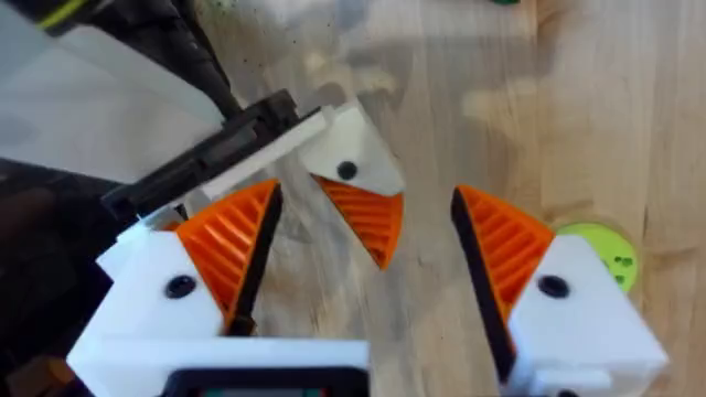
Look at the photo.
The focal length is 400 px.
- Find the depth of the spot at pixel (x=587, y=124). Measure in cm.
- 35.3 centimeters
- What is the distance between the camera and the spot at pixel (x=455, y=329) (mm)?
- 435 millimeters
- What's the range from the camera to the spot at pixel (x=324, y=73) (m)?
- 0.366 meters
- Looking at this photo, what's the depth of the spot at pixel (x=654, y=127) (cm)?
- 34.8 centimeters
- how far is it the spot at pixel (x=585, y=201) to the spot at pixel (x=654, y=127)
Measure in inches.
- 3.3 inches
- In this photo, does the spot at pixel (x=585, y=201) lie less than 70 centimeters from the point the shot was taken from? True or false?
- true
